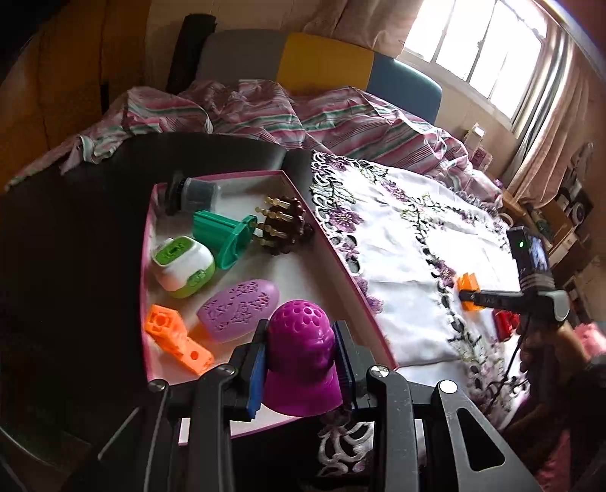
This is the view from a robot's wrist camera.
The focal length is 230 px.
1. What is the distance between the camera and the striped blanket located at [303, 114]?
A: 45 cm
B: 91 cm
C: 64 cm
C
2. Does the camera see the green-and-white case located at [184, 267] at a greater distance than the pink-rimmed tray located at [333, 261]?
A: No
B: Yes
A
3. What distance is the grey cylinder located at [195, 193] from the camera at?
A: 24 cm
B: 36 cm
A
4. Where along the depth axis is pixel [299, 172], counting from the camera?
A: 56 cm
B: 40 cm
B
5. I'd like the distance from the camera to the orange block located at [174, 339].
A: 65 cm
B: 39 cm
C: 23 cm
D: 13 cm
D
